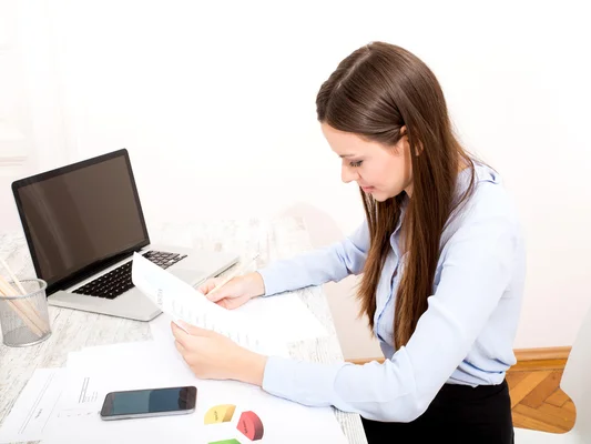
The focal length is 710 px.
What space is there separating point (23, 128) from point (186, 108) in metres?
0.51

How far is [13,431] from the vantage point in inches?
36.9

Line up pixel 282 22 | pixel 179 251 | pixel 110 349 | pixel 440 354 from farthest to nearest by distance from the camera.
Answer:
pixel 282 22, pixel 179 251, pixel 110 349, pixel 440 354

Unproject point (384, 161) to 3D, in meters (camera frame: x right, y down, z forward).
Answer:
(0.14, -0.10, 1.15)

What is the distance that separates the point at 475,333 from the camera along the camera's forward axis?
1.01 m

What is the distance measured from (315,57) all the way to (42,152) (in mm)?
895

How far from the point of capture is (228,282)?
4.41 ft

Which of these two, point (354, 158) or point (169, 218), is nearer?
point (354, 158)

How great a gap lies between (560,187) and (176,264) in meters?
1.38

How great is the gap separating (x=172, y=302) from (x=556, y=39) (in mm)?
1595

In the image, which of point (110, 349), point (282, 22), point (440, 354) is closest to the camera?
point (440, 354)

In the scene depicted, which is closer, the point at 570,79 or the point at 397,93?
the point at 397,93

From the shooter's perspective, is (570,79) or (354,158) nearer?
(354,158)

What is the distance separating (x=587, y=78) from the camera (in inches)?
87.4

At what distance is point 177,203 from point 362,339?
768 mm

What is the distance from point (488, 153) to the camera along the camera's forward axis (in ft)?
7.44

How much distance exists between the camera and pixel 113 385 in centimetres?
104

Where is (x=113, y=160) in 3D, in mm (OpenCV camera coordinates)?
(-403, -137, 1583)

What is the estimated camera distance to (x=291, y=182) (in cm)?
227

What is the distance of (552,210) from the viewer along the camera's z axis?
2.33 metres

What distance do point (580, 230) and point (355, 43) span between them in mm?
969

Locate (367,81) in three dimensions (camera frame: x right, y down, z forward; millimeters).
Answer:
(112, -217, 1105)

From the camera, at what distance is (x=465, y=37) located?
2.17 m
